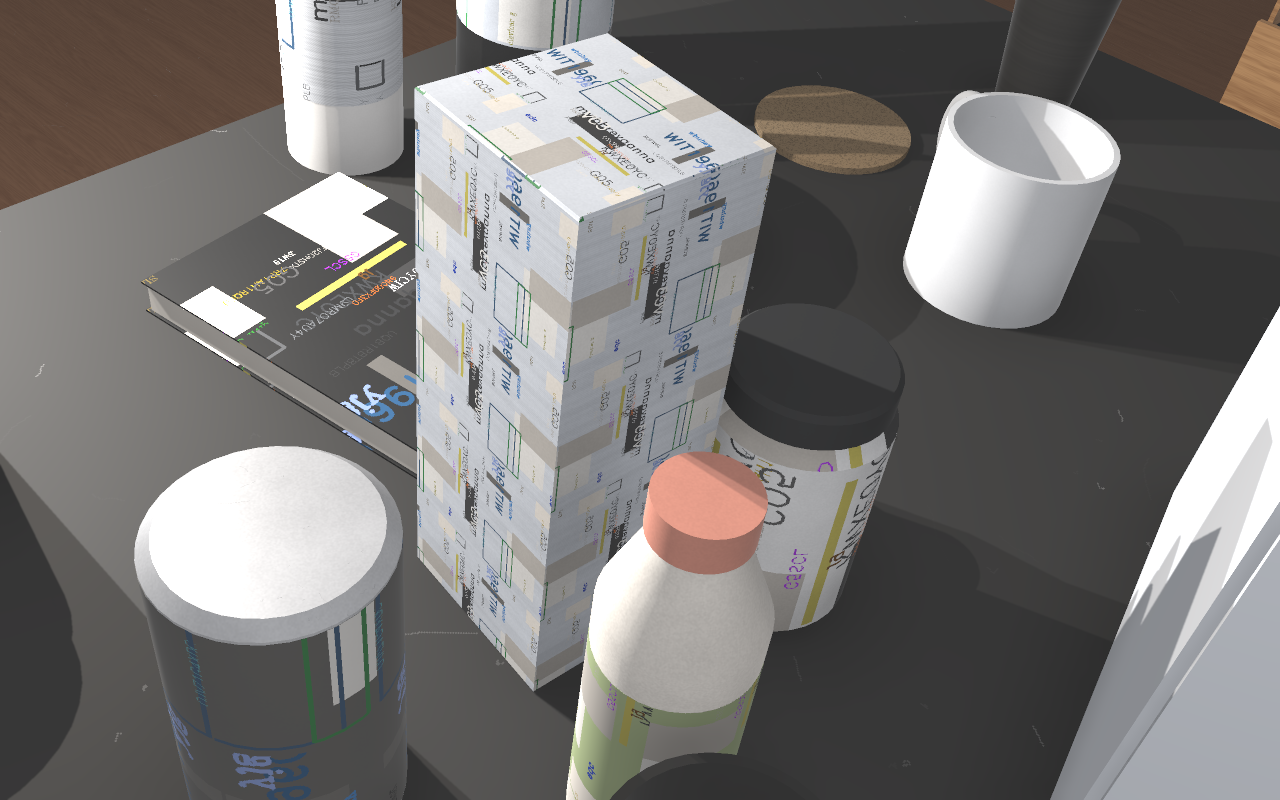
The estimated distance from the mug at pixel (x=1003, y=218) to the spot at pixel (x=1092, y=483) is 5 inches.
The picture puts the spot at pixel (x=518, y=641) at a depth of 17 inches.
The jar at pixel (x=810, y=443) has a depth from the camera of 16 inches.
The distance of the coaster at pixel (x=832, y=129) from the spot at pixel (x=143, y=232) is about 15 inches.
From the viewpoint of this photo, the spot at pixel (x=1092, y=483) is 22 inches away.
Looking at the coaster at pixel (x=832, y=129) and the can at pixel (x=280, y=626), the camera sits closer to the can.
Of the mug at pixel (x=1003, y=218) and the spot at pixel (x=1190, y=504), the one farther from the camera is the mug at pixel (x=1003, y=218).
